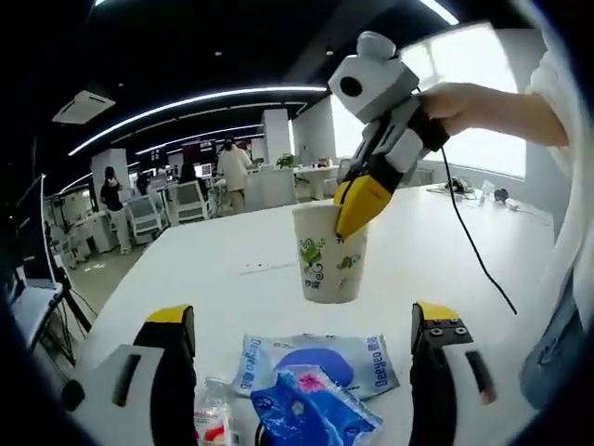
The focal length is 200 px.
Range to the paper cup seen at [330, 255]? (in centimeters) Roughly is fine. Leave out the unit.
15
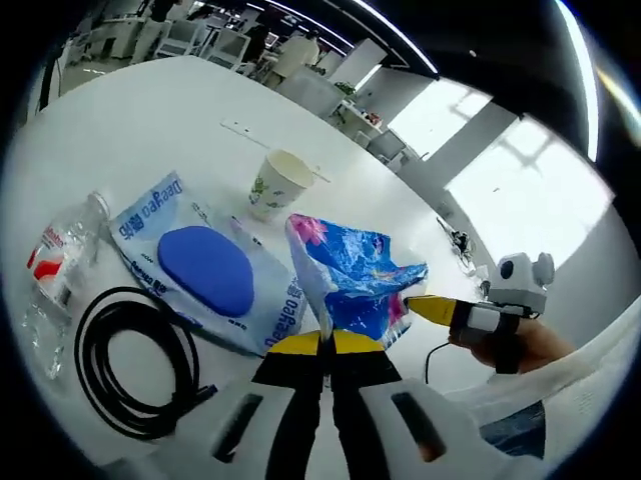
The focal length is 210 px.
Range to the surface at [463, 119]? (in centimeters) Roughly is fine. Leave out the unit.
250
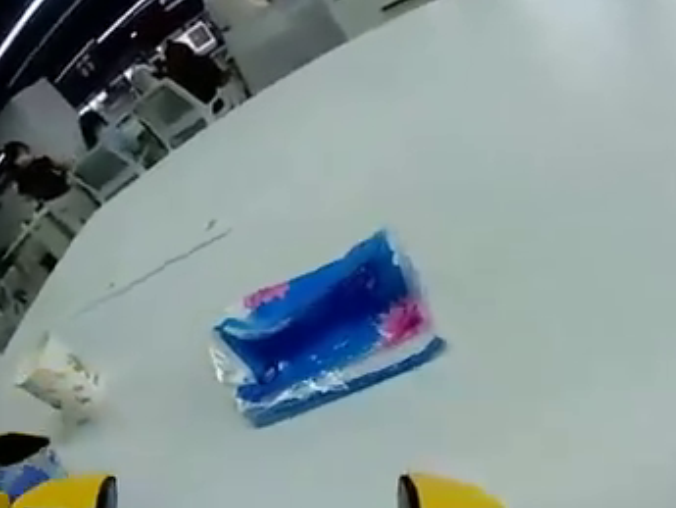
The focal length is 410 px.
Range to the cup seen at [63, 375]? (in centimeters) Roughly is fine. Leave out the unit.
31
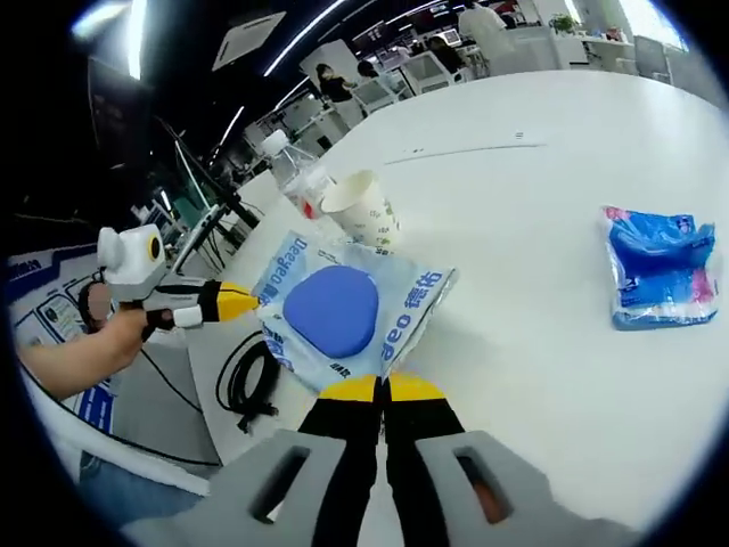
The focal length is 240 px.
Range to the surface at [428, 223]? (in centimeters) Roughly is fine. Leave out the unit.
27
